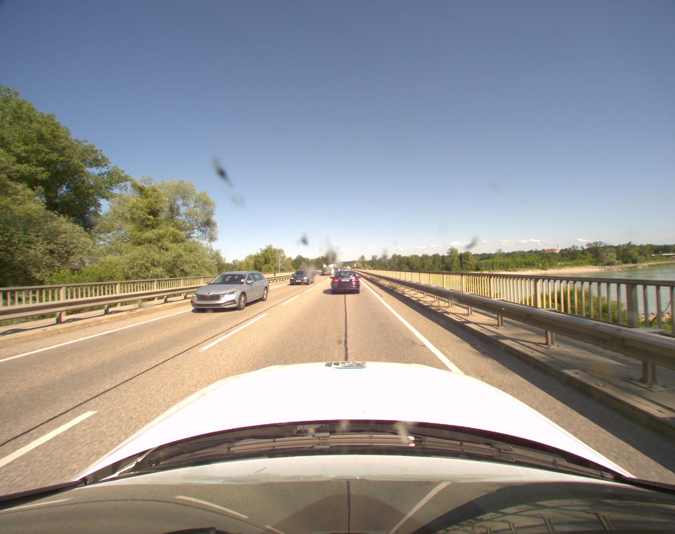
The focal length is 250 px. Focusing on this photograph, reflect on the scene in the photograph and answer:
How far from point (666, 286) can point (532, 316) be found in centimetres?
159

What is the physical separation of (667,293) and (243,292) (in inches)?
409

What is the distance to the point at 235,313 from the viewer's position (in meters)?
9.23

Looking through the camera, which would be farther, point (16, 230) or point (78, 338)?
point (16, 230)

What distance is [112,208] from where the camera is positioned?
29742 millimetres

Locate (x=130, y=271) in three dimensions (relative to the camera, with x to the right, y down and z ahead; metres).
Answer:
(-17.45, 0.52, 20.78)

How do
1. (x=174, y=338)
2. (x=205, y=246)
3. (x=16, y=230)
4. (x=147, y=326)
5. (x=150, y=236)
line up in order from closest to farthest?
1. (x=174, y=338)
2. (x=147, y=326)
3. (x=16, y=230)
4. (x=150, y=236)
5. (x=205, y=246)

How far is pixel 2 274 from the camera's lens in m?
14.0

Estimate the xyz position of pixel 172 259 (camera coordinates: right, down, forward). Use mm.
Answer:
(-16532, -621, 24557)

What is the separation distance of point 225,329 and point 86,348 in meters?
2.68

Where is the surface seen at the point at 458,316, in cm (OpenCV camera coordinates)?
(316, 137, 686)

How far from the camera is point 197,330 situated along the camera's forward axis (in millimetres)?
6681

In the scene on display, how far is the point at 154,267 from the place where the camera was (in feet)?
75.7

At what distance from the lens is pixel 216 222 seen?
111 feet

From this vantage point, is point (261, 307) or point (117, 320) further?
point (261, 307)

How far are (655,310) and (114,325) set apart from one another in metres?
11.9

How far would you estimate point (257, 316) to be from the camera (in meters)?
8.71

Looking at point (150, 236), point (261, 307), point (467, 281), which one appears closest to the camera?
point (467, 281)

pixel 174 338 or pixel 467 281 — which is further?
pixel 467 281

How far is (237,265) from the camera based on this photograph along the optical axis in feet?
146

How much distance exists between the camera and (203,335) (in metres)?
6.20

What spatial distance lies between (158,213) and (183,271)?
6.08 m

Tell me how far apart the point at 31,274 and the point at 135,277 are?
5705 mm
